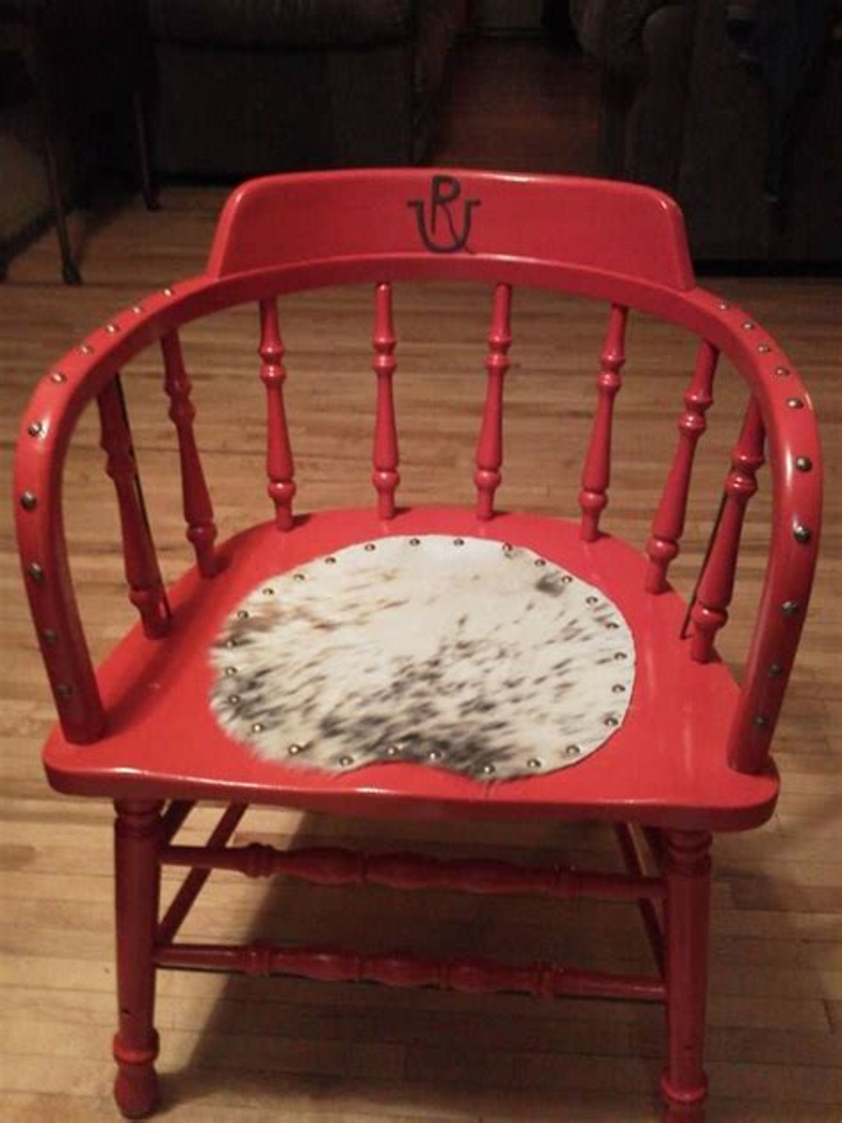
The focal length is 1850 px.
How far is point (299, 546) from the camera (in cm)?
162.3
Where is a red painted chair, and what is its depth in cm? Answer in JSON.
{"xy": [428, 605], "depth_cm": 153.4}
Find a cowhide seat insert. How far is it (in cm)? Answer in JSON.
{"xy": [427, 660], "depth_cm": 147.0}
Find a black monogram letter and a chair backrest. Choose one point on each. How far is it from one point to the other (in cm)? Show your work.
Black monogram letter: pixel (443, 210), depth ≈ 161.1 cm
Chair backrest: pixel (436, 247), depth ≈ 162.3 cm
Gap across the image ≈ 3.1 cm
Depth gap = 162.3 - 161.1 = 1.2 cm
Total distance = sqrt(gap across the image^2 + depth gap^2) = sqrt(3.1^2 + 1.2^2) = 3.3 cm
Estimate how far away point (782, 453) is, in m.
1.261
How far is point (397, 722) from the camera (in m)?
1.402
